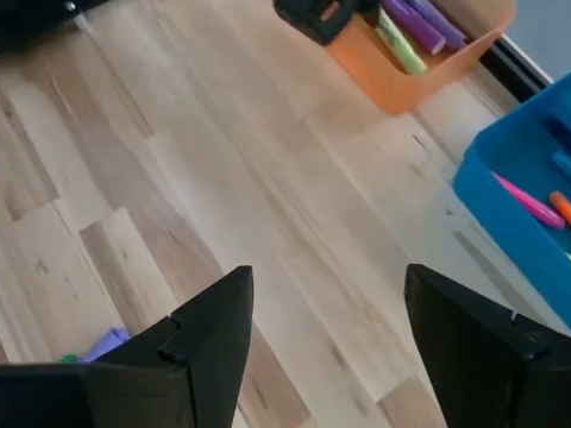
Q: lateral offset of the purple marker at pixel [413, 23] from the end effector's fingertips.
Something like 4.1 in to the right.
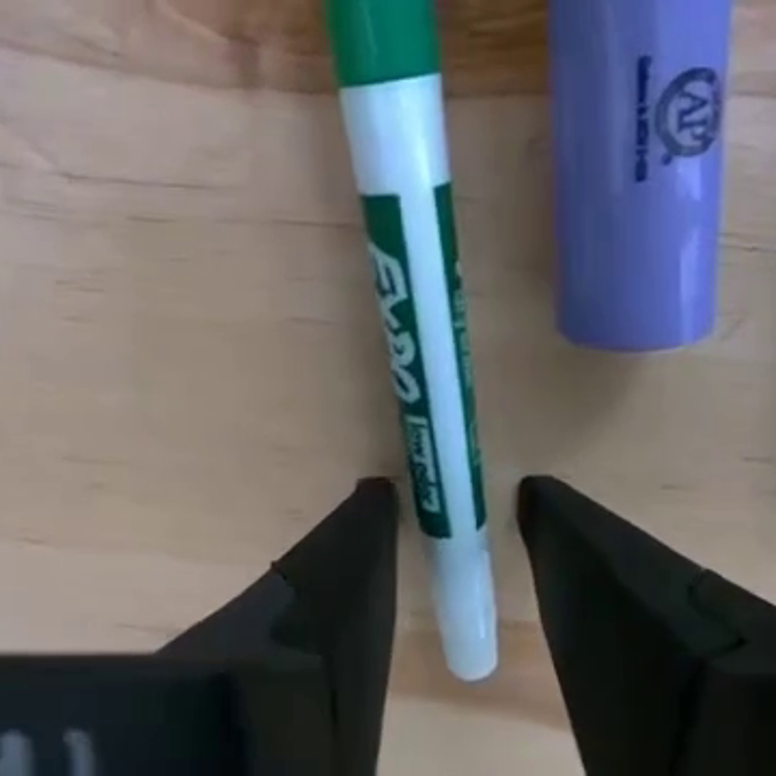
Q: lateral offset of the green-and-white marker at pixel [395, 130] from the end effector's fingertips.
Something like 0.5 in to the left.
